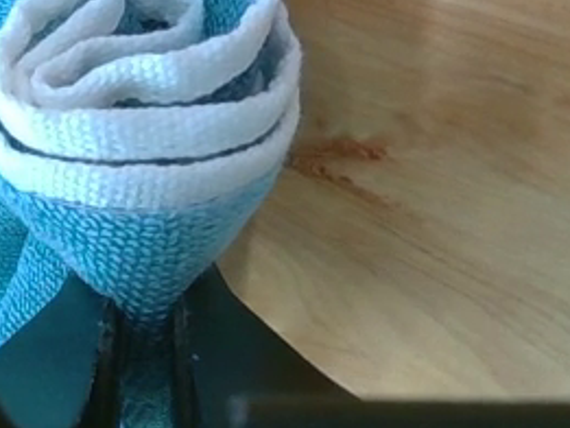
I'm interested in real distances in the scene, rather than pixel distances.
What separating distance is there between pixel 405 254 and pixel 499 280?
15 millimetres

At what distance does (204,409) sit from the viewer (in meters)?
0.075

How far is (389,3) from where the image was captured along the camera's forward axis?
11.8 cm

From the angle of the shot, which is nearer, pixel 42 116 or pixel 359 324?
pixel 42 116

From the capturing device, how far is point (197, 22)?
0.108m

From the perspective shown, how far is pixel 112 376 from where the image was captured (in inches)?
3.45

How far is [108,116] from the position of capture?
96 millimetres

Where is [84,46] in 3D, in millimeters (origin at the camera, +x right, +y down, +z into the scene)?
(-25, -21, 103)

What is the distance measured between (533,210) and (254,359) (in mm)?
53

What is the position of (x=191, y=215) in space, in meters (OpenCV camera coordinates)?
(-0.011, 0.000, 0.100)

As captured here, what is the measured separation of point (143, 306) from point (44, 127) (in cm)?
2.6

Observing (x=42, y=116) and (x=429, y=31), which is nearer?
(x=42, y=116)

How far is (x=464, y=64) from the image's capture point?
0.387ft

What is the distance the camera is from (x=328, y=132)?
13.4 cm

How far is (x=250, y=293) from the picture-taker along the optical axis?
0.533 ft

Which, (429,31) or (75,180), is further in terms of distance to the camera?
(429,31)

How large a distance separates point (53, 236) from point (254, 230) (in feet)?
0.180

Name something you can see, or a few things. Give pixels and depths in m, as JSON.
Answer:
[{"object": "small roll", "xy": [136, 84], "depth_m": 0.099}]
